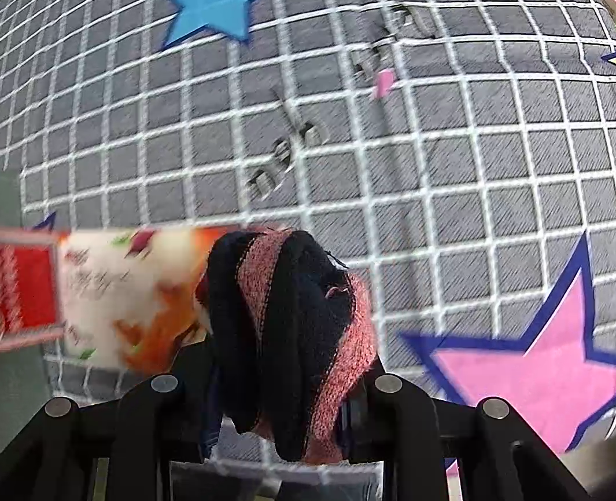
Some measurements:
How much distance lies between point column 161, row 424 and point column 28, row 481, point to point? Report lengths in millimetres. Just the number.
35
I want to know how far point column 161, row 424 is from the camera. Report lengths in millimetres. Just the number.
69
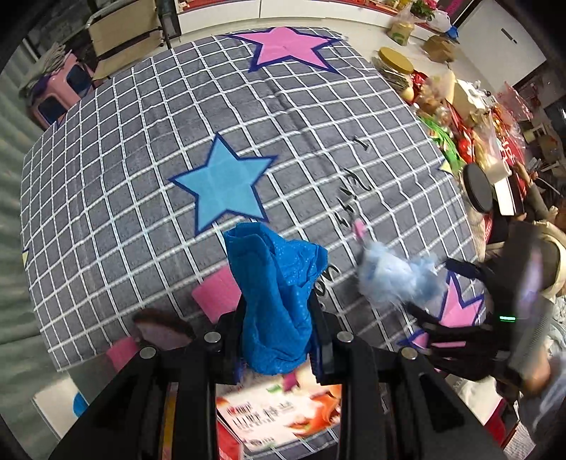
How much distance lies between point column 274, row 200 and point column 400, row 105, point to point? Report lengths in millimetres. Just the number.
309
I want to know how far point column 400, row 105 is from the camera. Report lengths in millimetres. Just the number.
295
